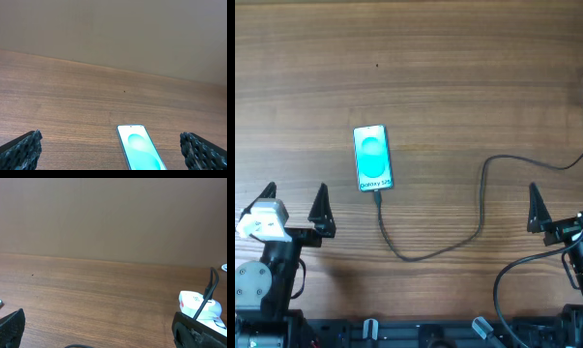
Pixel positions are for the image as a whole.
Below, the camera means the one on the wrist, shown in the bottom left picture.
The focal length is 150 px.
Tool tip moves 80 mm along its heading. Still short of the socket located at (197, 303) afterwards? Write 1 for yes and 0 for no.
1
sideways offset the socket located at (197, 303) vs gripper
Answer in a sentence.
The lateral offset of the socket located at (197, 303) from the gripper fingertips is 196 mm to the right.
